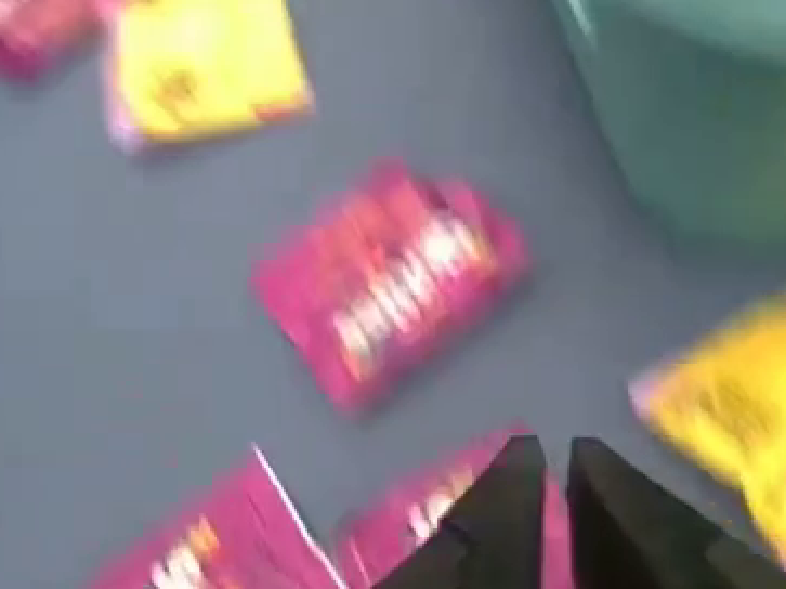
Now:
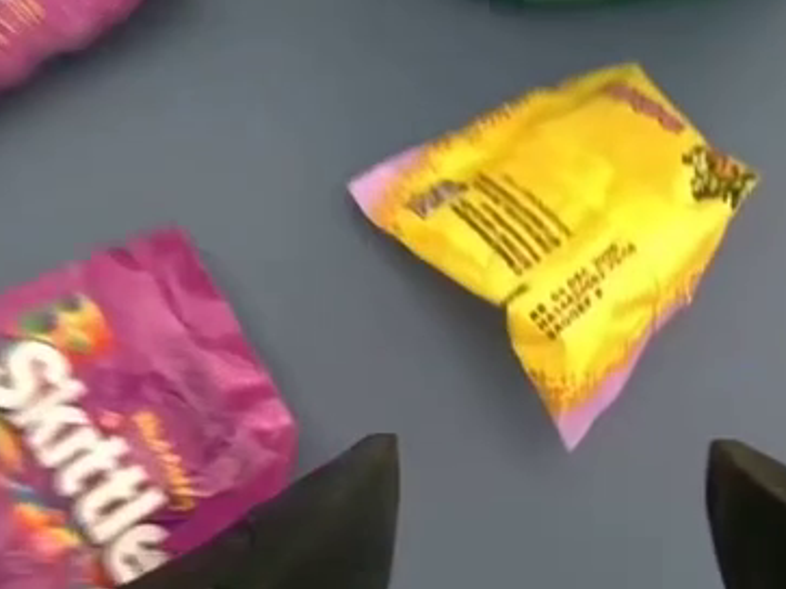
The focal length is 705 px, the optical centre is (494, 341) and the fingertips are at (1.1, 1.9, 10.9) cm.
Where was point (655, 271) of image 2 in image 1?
out of view
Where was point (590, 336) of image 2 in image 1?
out of view
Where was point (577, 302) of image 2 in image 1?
out of view
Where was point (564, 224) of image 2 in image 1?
[783, 413]
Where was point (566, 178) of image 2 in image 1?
[785, 378]
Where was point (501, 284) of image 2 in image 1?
[738, 462]
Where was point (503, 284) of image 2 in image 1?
[739, 462]
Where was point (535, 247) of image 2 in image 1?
[762, 433]
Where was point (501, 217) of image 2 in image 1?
[735, 410]
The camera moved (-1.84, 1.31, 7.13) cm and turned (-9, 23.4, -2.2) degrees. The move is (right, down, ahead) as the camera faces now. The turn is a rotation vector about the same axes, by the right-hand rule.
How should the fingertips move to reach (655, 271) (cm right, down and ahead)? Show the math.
Same point in image 1: out of view, so can't triangulate
Depth ≈ 13.9 cm
Right of the camera = (x - centre x) * depth / focal length = (655 - 494) * 13.9 / 705 = 3.2 cm
Down from the camera = (y - centre y) * depth / focal length = (271 - 341) * 13.9 / 705 = -1.4 cm
Offset = (right, down, depth) - fingertips = (3.2, -1.4, 13.9) - (1.1, 1.9, 10.9) = (2.1, -3.3, 3.0) cm
Is that point where the fingertips would close? no
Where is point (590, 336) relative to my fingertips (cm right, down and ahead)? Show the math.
Same point in image 1: out of view, so can't triangulate
Depth ≈ 13.4 cm
Right of the camera = (x - centre x) * depth / focal length = (590 - 494) * 13.4 / 705 = 1.8 cm
Down from the camera = (y - centre y) * depth / focal length = (336 - 341) * 13.4 / 705 = -0.1 cm
Offset = (right, down, depth) - fingertips = (1.8, -0.1, 13.4) - (1.1, 1.9, 10.9) = (0.7, -2.0, 2.5) cm
Is that point where the fingertips would close? no
